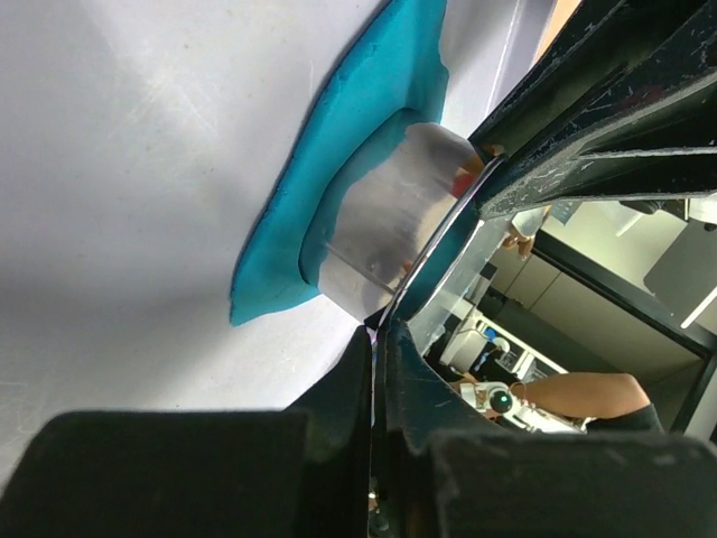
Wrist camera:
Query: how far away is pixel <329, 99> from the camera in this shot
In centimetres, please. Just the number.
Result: 10.5
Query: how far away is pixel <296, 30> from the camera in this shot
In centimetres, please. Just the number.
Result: 8.6
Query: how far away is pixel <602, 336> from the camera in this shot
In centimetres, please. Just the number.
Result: 428.7
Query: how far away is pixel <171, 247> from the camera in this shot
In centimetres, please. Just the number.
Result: 9.3
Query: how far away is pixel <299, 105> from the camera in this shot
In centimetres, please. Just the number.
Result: 10.1
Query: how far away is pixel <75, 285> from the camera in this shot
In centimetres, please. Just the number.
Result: 7.8
